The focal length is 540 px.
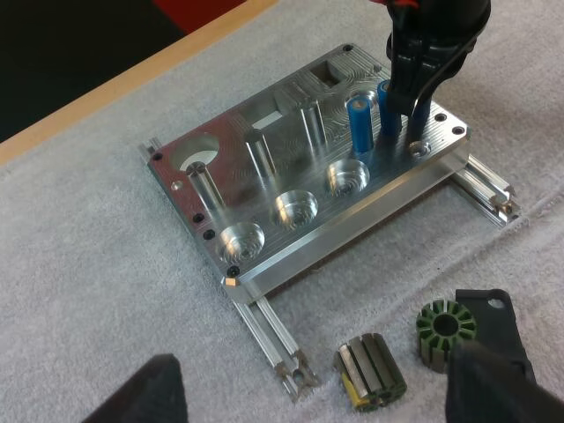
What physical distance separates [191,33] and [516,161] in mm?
448

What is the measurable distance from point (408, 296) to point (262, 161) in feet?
0.53

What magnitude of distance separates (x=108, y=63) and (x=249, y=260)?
72.8 cm

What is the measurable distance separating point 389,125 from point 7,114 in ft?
2.51

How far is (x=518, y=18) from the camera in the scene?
0.59 meters

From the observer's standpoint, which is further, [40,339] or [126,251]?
[126,251]

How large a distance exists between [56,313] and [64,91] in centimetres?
61.7

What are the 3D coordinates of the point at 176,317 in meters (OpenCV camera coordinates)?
(-0.099, 0.081, 0.453)

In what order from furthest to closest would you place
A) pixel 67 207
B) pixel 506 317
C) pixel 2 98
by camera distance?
pixel 2 98
pixel 67 207
pixel 506 317

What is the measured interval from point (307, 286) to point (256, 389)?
0.09 metres

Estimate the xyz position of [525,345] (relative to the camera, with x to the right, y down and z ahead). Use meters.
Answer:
(0.163, 0.087, 0.380)

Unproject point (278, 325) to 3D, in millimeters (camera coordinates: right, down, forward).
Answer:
(-11, 79, 407)

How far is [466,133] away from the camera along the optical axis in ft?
1.42

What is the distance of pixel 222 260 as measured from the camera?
414 mm

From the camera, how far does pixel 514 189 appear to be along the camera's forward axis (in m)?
0.46

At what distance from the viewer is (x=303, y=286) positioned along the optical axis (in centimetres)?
44.4

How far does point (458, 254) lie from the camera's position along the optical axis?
17.03 inches

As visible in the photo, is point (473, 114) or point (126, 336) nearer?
point (126, 336)

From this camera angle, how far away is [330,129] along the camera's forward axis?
47.4cm

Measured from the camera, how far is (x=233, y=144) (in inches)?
19.16

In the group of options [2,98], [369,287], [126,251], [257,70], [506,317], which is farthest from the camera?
[2,98]

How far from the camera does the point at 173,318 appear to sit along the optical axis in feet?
1.49

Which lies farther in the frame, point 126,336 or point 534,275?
point 126,336
